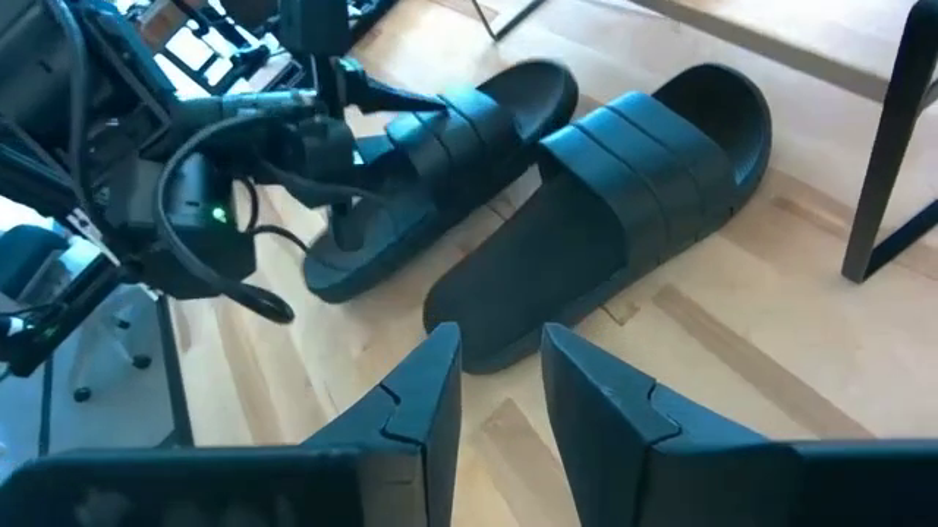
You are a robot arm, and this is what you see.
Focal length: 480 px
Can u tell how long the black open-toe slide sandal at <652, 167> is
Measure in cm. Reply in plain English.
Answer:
I'd put the black open-toe slide sandal at <652, 167> at 27.0 cm.
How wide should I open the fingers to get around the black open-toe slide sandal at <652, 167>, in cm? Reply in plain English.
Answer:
Approximately 11.0 cm.
